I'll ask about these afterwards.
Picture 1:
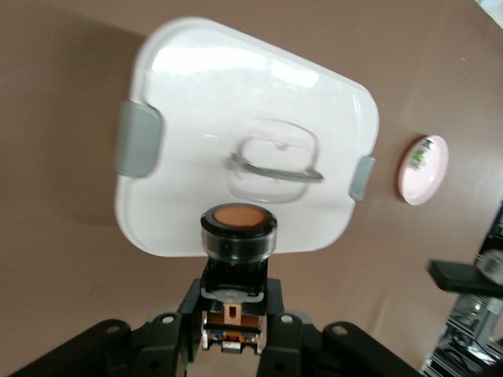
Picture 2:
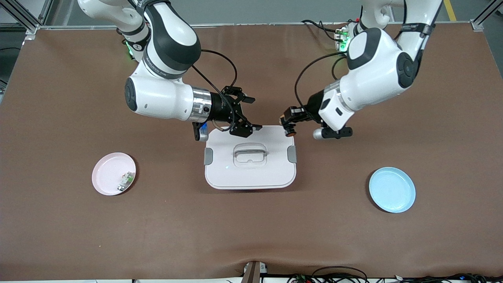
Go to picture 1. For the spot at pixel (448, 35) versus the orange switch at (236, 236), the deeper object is the spot at pixel (448, 35).
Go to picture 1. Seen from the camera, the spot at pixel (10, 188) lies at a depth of 0.360 m.
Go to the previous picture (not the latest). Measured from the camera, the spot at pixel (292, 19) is 0.476 m away.
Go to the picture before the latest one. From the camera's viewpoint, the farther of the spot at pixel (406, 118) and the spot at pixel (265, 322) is the spot at pixel (406, 118).
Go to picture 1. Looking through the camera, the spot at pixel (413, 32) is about 0.624 m away.
